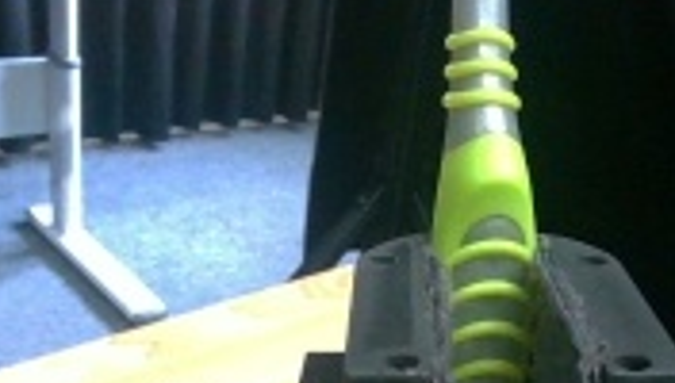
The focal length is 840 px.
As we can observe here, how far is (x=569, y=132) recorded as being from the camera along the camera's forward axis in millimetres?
1440

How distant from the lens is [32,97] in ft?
5.464

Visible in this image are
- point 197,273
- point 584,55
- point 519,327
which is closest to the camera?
point 519,327

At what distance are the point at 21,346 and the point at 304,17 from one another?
143.1 cm

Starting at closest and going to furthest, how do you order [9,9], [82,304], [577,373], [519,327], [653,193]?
[577,373], [519,327], [653,193], [82,304], [9,9]

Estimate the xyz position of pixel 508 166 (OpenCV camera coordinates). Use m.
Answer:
(0.022, -0.003, 0.107)

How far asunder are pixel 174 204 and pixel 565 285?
2025 mm

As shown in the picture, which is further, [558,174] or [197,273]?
[197,273]

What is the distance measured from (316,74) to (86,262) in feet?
3.935

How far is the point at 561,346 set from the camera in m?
0.083

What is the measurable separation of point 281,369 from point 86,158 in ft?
6.281

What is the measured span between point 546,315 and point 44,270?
1766 mm

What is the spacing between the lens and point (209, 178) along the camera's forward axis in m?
2.259

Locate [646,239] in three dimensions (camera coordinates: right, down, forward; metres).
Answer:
(0.510, 0.079, 1.339)

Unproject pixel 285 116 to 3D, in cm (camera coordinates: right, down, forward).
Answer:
(-15.7, -23.0, 269.9)

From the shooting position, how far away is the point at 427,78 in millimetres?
1468

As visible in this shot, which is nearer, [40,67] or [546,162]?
[546,162]

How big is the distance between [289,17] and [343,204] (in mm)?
1103

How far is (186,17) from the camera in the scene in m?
2.356

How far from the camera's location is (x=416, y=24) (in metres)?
1.451

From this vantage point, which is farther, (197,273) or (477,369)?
(197,273)

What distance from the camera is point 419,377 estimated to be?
0.076 metres

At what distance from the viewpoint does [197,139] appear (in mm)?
2512
